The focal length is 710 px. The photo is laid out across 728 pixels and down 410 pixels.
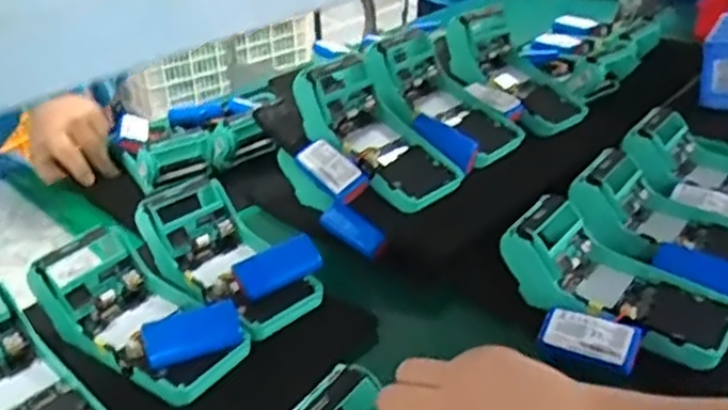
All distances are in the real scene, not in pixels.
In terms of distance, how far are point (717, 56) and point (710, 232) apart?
11.96 inches

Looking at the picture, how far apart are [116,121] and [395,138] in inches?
14.45

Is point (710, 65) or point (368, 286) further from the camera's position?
point (710, 65)

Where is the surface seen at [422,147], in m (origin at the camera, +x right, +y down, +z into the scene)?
(0.056, -0.055, 0.680)

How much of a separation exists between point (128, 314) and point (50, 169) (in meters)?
0.297

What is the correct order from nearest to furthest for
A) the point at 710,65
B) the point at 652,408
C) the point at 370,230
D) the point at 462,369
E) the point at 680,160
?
the point at 652,408 → the point at 462,369 → the point at 370,230 → the point at 680,160 → the point at 710,65

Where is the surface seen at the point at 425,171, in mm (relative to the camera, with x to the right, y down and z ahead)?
(57, -31, 656)

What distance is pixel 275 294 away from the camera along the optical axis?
1.846ft

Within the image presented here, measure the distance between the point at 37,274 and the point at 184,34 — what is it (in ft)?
1.963

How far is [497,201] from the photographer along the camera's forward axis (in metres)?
0.679

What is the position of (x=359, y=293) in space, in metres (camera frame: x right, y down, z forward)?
(-0.004, 0.079, 0.637)

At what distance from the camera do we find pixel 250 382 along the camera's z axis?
0.525m

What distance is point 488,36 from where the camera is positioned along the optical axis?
809 mm

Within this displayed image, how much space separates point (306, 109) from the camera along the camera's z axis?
669 millimetres

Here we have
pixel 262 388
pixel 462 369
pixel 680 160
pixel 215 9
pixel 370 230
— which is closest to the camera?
pixel 462 369

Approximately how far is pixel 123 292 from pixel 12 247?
22.3 cm

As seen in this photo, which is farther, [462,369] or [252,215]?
[252,215]

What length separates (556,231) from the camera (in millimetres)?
601

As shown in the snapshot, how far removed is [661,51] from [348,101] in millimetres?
541

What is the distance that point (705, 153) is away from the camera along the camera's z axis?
72.1 cm

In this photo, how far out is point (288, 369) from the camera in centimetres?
53.6

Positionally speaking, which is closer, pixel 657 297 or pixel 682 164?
pixel 657 297

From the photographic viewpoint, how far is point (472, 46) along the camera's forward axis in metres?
0.797
